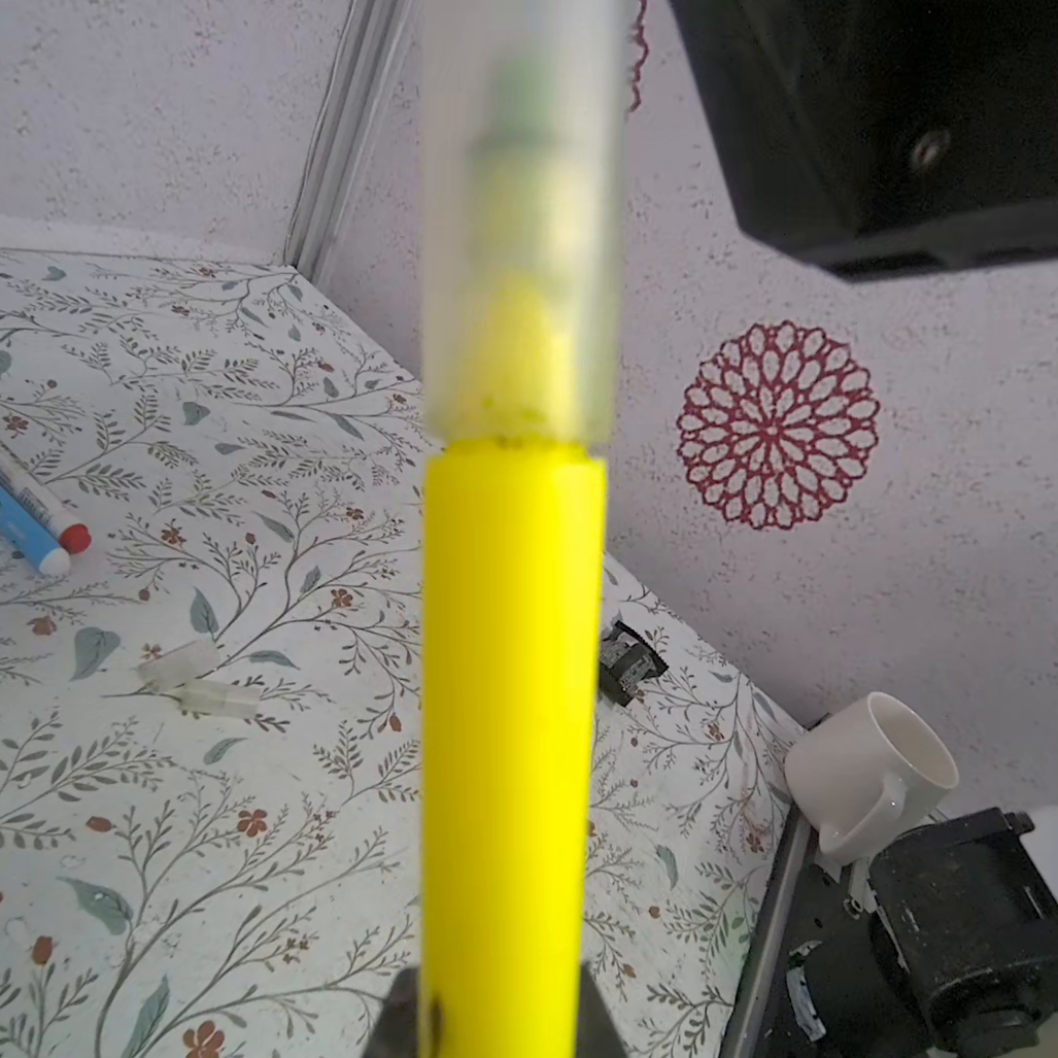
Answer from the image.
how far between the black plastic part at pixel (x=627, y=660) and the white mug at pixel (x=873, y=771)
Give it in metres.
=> 0.184m
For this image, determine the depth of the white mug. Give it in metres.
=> 0.485m
